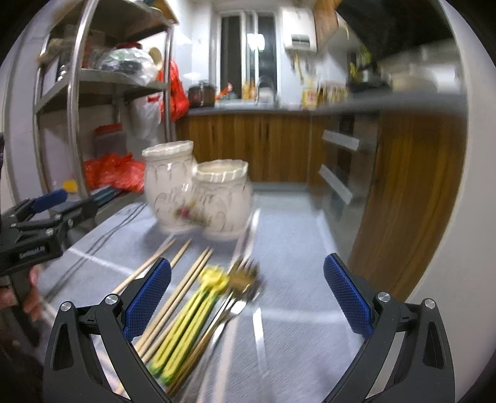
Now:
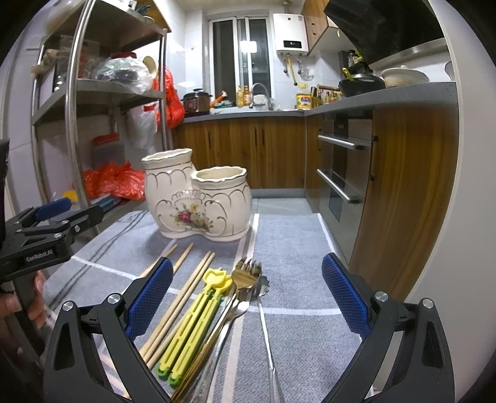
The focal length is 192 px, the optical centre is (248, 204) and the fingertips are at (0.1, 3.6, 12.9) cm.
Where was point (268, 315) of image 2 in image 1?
[263, 317]
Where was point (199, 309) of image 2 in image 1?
[193, 308]
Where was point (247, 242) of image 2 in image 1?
[245, 240]
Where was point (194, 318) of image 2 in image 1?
[188, 317]
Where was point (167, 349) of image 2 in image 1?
[160, 347]
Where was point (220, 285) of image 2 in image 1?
[216, 284]
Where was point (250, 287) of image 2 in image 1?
[246, 289]
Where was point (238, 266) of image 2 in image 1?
[234, 267]
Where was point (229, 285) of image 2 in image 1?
[225, 285]
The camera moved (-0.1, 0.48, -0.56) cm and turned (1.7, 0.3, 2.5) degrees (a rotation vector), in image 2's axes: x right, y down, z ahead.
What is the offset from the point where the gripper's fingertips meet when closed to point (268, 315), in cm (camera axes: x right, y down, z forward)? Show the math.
Match in image 1: (263, 317)
Lens distortion: too large to triangulate
Depth ≈ 16.1 cm
Right of the camera ≈ 1.9 cm
Down from the camera ≈ 10.6 cm
Offset = (right, down, depth) - fingertips = (1.9, 10.6, 16.1) - (0.1, 3.6, 12.9) = (1.8, 7.0, 3.2) cm
Between the fingers? no
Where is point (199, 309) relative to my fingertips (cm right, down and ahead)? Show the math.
Match in image 1: (193, 308)
Lens distortion: too large to triangulate
Depth ≈ 16.0 cm
Right of the camera ≈ -4.7 cm
Down from the camera ≈ 10.1 cm
Offset = (right, down, depth) - fingertips = (-4.7, 10.1, 16.0) - (0.1, 3.6, 12.9) = (-4.8, 6.5, 3.1) cm
Between the fingers? no
